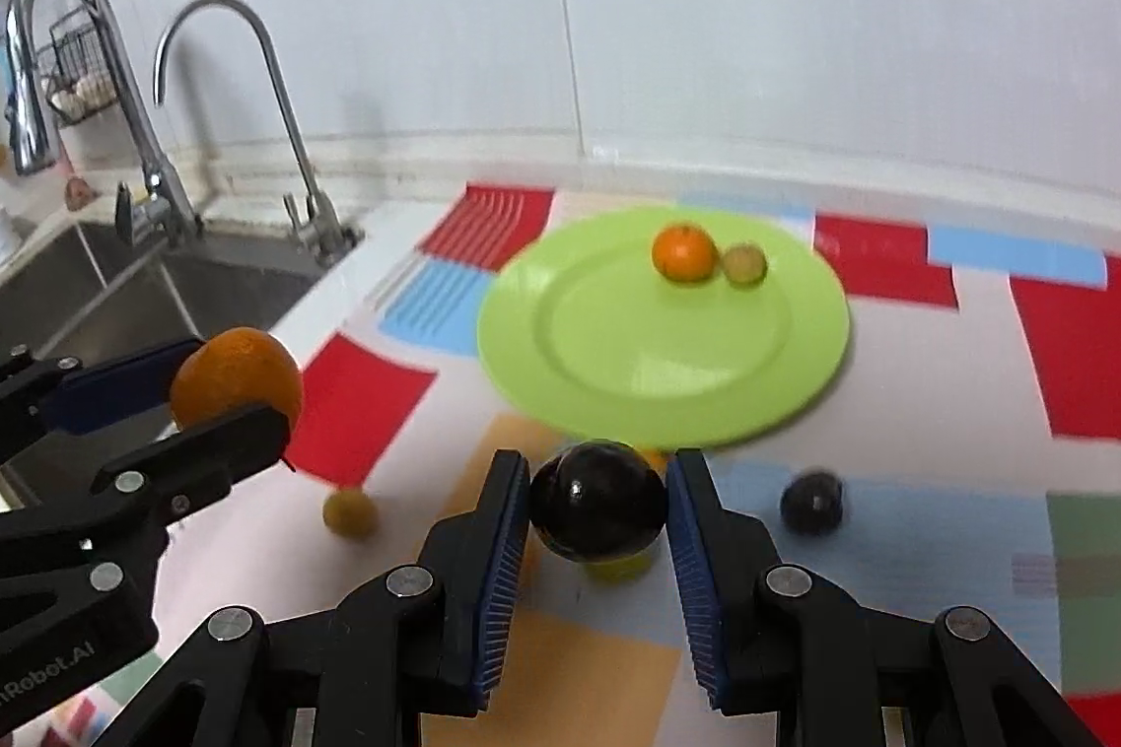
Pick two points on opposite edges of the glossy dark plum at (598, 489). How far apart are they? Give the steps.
Physical span ≈ 2.4 cm
Opposite edges: (598, 441), (598, 561)
Span in the image = 561 - 441 = 120 px
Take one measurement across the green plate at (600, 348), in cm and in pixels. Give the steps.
Physical span ≈ 21.2 cm
Opposite edges: (481, 308), (846, 345)
Span in the image = √((846 - 481)² + (345 - 308)²) = 367 px
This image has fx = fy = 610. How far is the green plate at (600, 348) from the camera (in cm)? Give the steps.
Depth = focal length · physical span / span in the image = 610 · 21.2 / 367 = 35.2 cm
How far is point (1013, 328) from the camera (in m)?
0.321
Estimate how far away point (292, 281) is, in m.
0.489
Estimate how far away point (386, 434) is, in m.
0.314
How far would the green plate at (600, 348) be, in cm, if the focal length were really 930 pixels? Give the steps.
Depth = focal length · physical span / span in the image = 930 · 21.2 / 367 = 53.7 cm
